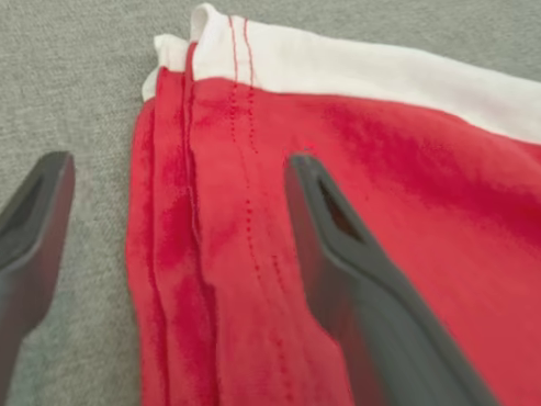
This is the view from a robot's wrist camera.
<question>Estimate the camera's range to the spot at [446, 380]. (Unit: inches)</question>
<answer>2.7</answer>
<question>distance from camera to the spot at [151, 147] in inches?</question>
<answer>5.5</answer>
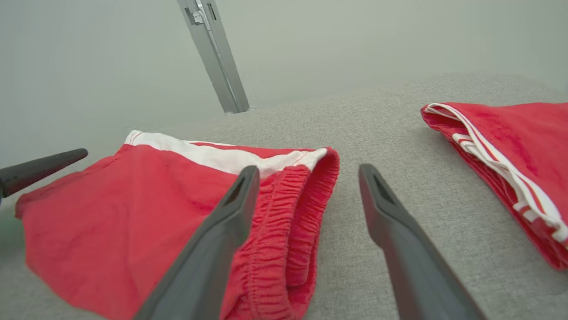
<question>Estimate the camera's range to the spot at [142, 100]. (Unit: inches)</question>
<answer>27.4</answer>
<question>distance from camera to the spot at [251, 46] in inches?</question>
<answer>23.7</answer>
